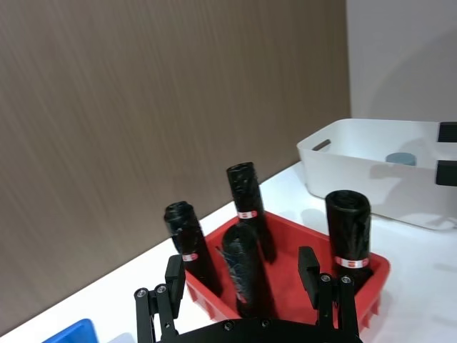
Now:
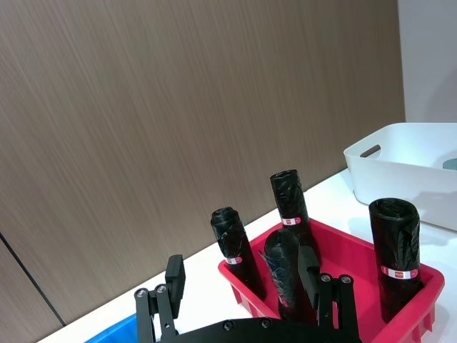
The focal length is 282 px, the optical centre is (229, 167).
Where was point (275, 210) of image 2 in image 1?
[231, 203]
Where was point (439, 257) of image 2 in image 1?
[382, 245]
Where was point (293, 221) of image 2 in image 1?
[249, 214]
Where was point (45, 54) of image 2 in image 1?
out of view
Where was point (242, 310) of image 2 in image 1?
[198, 308]
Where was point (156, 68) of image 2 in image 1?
[101, 50]
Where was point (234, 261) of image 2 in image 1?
[189, 258]
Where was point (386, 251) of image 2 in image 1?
[340, 242]
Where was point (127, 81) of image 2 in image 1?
[67, 62]
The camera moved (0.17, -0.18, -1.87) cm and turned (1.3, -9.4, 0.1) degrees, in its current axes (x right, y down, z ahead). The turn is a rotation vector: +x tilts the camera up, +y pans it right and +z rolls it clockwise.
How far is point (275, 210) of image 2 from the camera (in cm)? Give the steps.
In image 1: (231, 203)
Lens distortion: small
Corrected for the turn = (231, 203) rotated by (-1.3, 9.4, -0.1) degrees = (278, 210)
Disparity in x = 278 - 275 = 3 px, too small to triangulate
Estimated depth ≈ 67.8 cm
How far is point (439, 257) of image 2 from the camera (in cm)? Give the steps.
In image 1: (382, 245)
Lens distortion: small
Corrected for the turn = (382, 245) rotated by (-1.3, 9.4, -0.1) degrees = (450, 261)
Disparity in x = 450 - 439 = 11 px
Pixels from centre = 450 - 229 = 221 px
Depth = (focal length * move right - pixels from centre * move ahead) / disparity = (282 * 0.17 - 221 * (-1.87)) / 11 = (47.94 - (-413.27)) / 11 = 461.21 / 11 = 41.9 cm
